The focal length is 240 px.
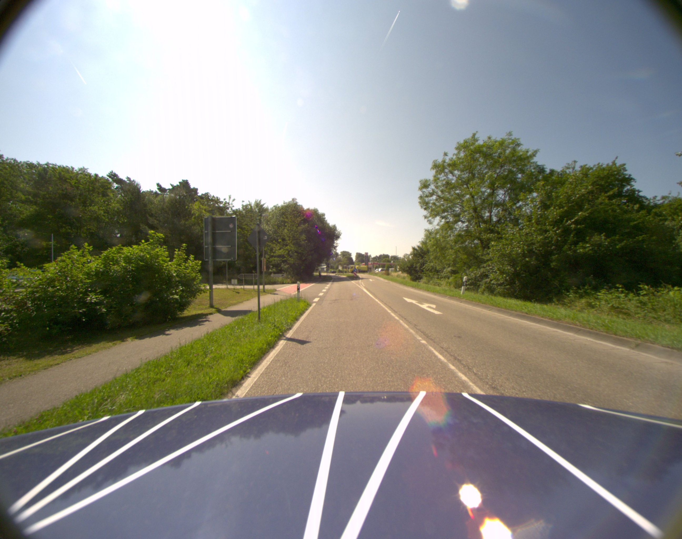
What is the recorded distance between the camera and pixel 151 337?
696cm

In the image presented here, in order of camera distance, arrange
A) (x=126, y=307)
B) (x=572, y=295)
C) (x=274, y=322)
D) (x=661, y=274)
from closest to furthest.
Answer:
(x=274, y=322) < (x=126, y=307) < (x=572, y=295) < (x=661, y=274)

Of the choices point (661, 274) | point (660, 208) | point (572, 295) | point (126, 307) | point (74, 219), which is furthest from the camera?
point (74, 219)

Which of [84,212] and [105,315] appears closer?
[105,315]

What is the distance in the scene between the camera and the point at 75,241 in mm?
26516

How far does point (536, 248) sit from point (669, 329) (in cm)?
511

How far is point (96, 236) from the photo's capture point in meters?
26.6

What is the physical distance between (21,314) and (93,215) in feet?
101

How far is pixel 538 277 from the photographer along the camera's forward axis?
10889 mm

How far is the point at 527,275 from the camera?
35.9 feet

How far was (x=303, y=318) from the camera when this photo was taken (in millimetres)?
8517

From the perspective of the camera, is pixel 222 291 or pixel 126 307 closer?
pixel 126 307

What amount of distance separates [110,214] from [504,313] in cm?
4015

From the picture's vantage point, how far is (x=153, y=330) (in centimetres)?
806

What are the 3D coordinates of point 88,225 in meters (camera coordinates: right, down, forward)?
(-30.08, -5.49, 28.33)

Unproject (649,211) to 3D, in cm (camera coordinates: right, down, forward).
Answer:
(1920, -375, 1498)

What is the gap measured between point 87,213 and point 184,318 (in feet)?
104

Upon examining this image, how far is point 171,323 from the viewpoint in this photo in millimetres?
8934

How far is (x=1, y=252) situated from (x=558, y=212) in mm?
51125

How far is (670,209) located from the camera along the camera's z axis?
12.4m

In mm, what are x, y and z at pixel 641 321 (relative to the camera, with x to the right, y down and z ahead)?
(8427, 1374, 6737)

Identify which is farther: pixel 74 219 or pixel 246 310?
pixel 74 219

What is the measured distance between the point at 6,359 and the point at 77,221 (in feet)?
101
